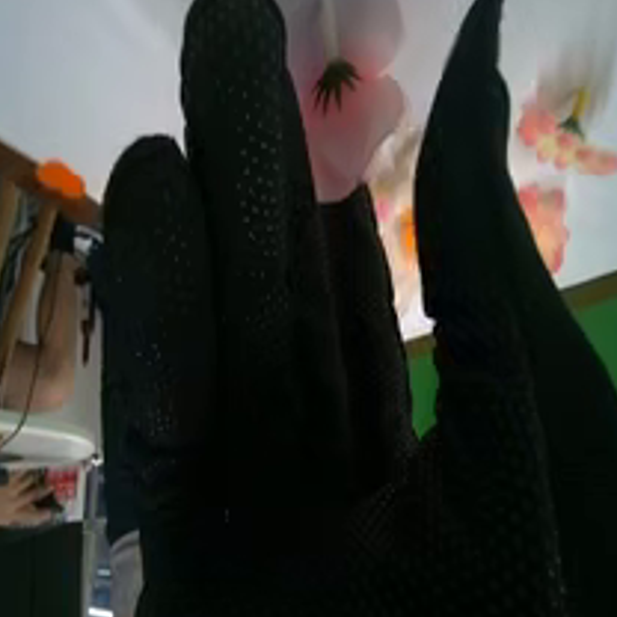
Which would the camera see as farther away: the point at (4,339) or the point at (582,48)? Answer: the point at (4,339)
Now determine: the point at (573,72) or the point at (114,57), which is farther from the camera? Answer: the point at (573,72)
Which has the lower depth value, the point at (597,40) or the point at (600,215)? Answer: the point at (597,40)
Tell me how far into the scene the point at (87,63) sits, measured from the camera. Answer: 4.8 inches
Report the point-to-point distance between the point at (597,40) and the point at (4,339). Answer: 40.7 inches
